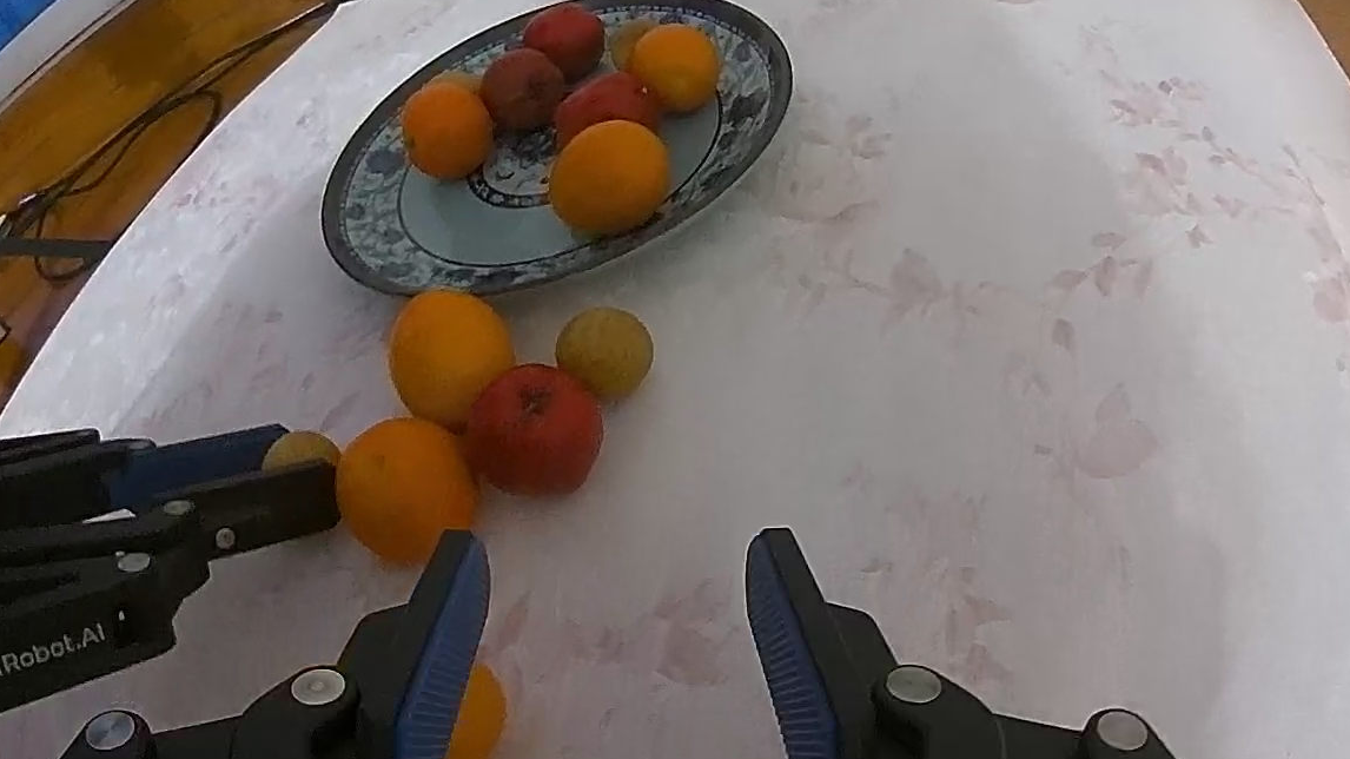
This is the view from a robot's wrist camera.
**How much jaw opening does the red apple at (531, 440) require in cm?**
approx. 3.0 cm

**What distance separates the red apple at (531, 440) from the camera in cm?**
approx. 15.6 cm

**the blue patterned plate vs the small yellow fruit at (603, 349), which is further away**
the blue patterned plate

